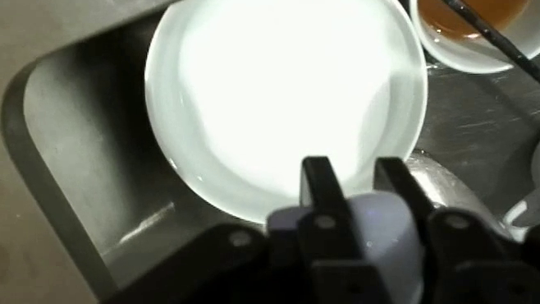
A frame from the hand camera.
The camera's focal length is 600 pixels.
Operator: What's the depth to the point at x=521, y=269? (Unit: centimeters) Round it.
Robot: 10 centimeters.
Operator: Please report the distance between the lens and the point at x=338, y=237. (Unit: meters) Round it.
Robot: 0.12 meters.
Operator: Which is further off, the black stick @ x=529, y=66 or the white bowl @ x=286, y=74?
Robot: The white bowl.
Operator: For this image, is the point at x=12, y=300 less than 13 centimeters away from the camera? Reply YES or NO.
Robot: NO.
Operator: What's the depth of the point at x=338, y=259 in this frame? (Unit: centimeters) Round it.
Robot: 11 centimeters.
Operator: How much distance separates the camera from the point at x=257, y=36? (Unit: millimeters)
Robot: 376 millimeters.
